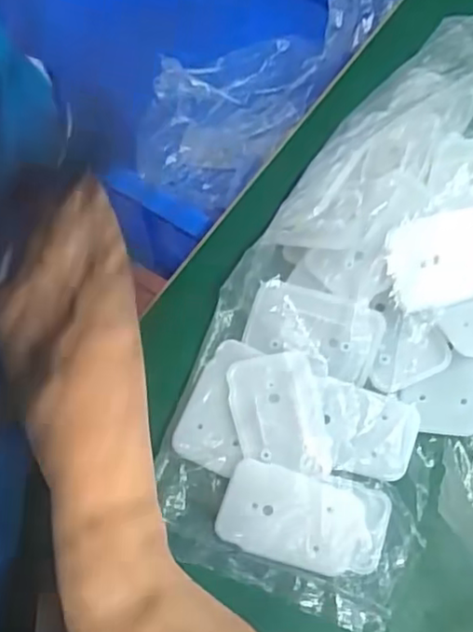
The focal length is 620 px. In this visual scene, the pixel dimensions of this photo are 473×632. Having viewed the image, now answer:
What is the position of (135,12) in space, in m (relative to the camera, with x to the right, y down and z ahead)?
(-0.135, -0.378, 0.947)

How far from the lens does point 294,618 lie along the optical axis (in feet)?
0.92

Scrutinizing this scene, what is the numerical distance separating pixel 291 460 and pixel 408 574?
0.265 feet

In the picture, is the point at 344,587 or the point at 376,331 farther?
the point at 376,331

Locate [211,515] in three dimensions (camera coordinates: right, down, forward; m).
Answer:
(-0.012, 0.100, 0.297)

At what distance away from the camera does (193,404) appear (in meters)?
0.32

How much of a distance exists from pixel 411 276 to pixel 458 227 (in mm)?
32

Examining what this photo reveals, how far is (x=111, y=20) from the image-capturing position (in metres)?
0.97

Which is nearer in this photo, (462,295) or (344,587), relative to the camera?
(344,587)

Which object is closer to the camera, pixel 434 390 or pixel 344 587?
pixel 344 587

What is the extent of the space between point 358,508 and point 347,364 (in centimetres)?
7.7

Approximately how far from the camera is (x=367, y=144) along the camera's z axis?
0.38 metres

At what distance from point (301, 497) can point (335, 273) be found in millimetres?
122

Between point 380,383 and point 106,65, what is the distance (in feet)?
2.69

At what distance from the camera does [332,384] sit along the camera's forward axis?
32.6 cm

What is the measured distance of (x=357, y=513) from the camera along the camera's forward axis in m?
0.29

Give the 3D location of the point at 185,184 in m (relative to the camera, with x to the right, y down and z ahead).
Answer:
(-0.051, -0.121, 0.677)

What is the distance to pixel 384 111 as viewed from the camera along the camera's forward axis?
1.270 ft

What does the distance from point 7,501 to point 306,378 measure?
16.1cm

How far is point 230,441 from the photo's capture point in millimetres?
314

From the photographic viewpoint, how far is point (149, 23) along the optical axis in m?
0.95
